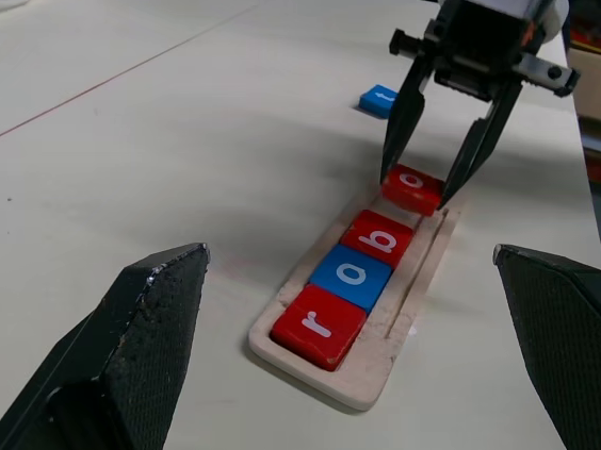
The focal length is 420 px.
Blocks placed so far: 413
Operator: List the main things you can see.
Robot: Lettered blocks, a tray, a tabletop, gripper fingers
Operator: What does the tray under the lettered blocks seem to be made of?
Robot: It seems to be made of light-coloured wood.
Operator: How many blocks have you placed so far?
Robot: 413 blocks
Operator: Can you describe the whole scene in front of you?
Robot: A pale tray holding red and blue blocks marked with white letters sits on a white surface. Another black gripper is holding a red block over the far end of the tray, and a separate blue block lies beyond it. The dark fingers of your own gripper show at the left and right edges.
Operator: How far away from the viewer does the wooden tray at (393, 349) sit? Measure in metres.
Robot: 0.176 m
